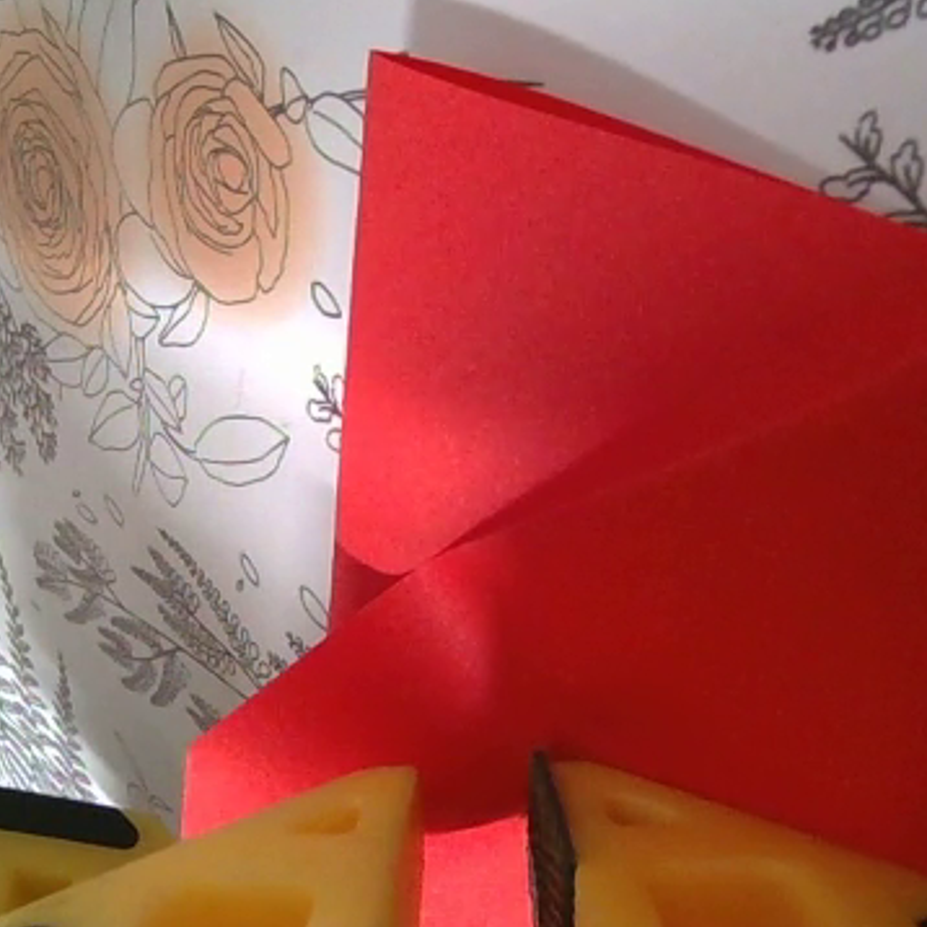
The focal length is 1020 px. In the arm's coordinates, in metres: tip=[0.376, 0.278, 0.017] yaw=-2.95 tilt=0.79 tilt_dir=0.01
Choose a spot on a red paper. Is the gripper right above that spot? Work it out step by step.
Red paper: pixel (728, 477)
Spot straight below the gripper: (486, 809)
Offset right in the picture: about 0.022 m
Offset up in the picture: about 0.038 m
Picture right, in the arm's axes = (cos(yaw), sin(yaw)) = (cos(-2.95), sin(-2.95)) = (-0.982, -0.190)
Picture up, in the arm's axes = (-sin(yaw), cos(yaw)) = (0.190, -0.982)
Move = offset right * picture right + offset up * picture up = 0.022 * (-0.982, -0.190) + 0.038 * (0.190, -0.982) = (-0.014, -0.041) m
New position = tip + move = (0.376, 0.278) + (-0.014, -0.041) = (0.362, 0.237) m
Distance to move = sqrt((-0.014)^2 + (-0.041)^2) = 0.043 m
Lined up (within 0.02 m)? 0.043 >= 0.02, so no
